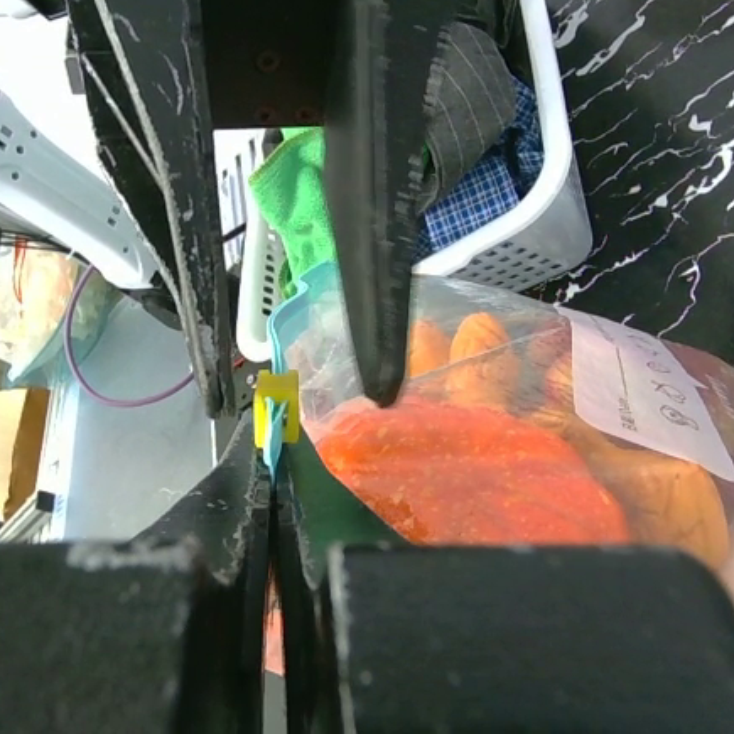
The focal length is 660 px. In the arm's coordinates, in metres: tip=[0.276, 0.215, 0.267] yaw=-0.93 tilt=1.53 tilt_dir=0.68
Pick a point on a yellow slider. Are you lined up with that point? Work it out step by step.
Yellow slider: pixel (275, 405)
Going straight down, the gripper lands at: (708, 615)
Gap right in the image ≈ 0.020 m, after correcting for the viewing angle (in raw pixels, the point is left of the landing spot)
Gap up in the image ≈ -0.012 m, after correcting for the viewing angle (in raw pixels, the point is above the landing spot)
Image right, in the arm's axes = (cos(yaw), sin(yaw)) = (cos(-0.93), sin(-0.93)) = (0.598, -0.802)
Image up, in the arm's axes = (-sin(yaw), cos(yaw)) = (0.802, 0.598)
Move = gap right · image right + gap up · image up = 0.020 · (0.598, -0.802) + (-0.012) · (0.802, 0.598) = (0.002, -0.023) m
New position = tip + move = (0.276, 0.215) + (0.002, -0.023) = (0.278, 0.192) m
Length of the move = √(0.002² + (-0.023)²) = 0.023 m
Lined up (within 0.02 m)? 0.023 ≥ 0.02, so no
